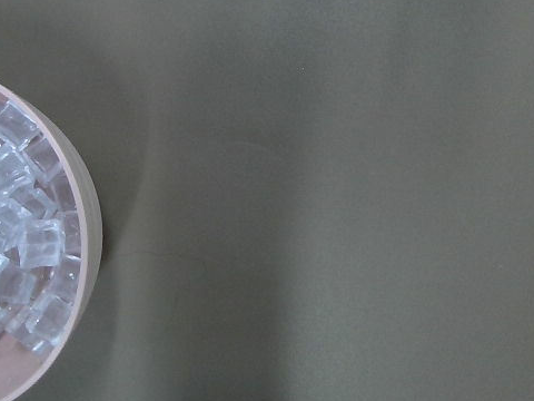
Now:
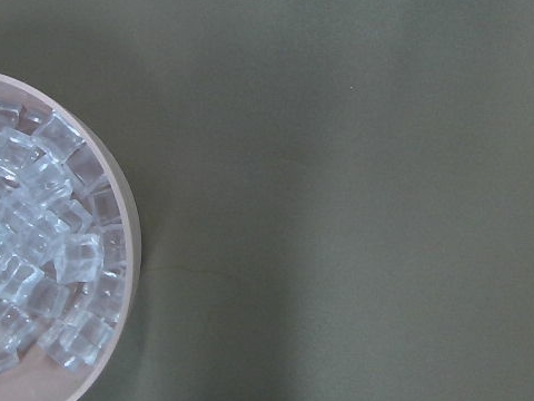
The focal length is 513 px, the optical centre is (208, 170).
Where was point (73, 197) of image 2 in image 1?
[37, 186]
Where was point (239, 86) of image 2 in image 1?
[196, 73]
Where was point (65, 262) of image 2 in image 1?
[26, 247]
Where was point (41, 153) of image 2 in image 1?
[1, 142]
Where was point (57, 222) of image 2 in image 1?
[20, 210]
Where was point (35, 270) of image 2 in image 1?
[0, 257]
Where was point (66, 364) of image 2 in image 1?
[34, 348]
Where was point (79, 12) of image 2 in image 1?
[39, 8]
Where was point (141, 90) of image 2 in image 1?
[102, 81]
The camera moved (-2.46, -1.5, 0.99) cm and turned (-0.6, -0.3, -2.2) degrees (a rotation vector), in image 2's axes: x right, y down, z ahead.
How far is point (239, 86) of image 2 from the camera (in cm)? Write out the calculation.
Same point in image 1: (196, 73)
Lens distortion: small
With the camera's turn undone = (196, 73) rotated by (0.6, 0.3, 2.2) degrees = (203, 67)
Parallax in x = 203 - 239 = -36 px
Pixels from centre = 203 - 208 = -5 px
Depth = (focal length * move right - pixels from centre * move ahead) / parallax = (513 * (-2.46) - (-5) * 0.99) / (-36) = (-1261.98 - (-4.95)) / (-36) = -1257.03 / (-36) = 34.9 cm
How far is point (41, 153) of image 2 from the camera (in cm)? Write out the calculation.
Same point in image 1: (1, 142)
Lens distortion: small
With the camera's turn undone = (1, 142) rotated by (0.6, 0.3, 2.2) degrees = (5, 129)
Parallax in x = 5 - 41 = -36 px
Pixels from centre = 5 - 208 = -203 px
Depth = (focal length * move right - pixels from centre * move ahead) / parallax = (513 * (-2.46) - (-203) * 0.99) / (-36) = (-1261.98 - (-200.97)) / (-36) = -1061.01 / (-36) = 29.5 cm
